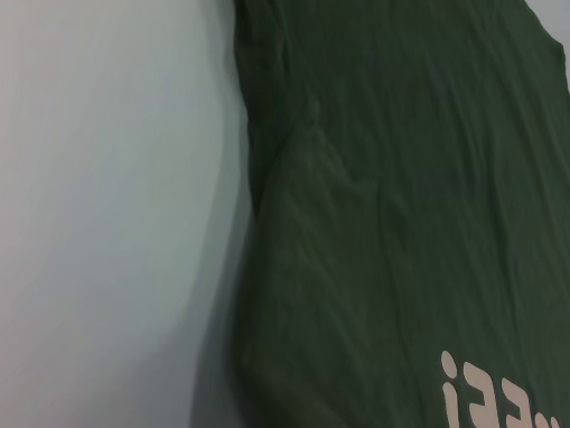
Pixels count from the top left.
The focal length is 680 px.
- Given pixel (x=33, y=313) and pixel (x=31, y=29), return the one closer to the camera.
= pixel (x=33, y=313)
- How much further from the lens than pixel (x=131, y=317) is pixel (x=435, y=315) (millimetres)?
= 137
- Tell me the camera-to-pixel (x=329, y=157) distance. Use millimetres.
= 289
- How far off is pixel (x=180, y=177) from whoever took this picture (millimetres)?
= 230
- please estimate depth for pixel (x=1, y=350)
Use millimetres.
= 160
